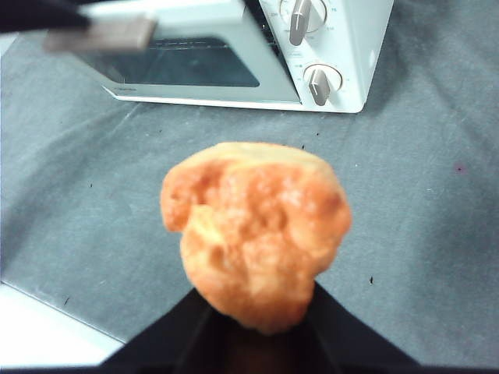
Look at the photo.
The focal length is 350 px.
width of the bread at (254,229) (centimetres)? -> My estimate is 4.5cm.
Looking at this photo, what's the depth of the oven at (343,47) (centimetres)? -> The oven at (343,47) sits about 29.1cm away.
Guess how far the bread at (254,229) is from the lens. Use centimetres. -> About 7.9cm from the camera.
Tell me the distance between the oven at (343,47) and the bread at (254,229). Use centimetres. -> Best guess: 25.6cm.
